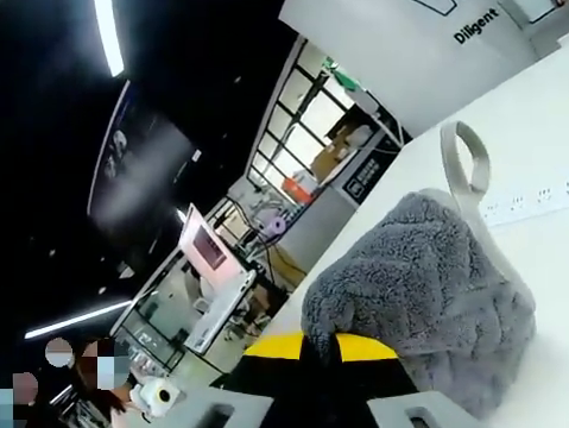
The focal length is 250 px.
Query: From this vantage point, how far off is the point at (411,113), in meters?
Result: 2.13 metres
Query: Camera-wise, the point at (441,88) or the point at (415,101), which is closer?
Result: the point at (441,88)
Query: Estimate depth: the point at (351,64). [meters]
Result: 2.22 metres
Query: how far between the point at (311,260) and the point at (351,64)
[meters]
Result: 2.01 metres
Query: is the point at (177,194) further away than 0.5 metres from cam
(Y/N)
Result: Y
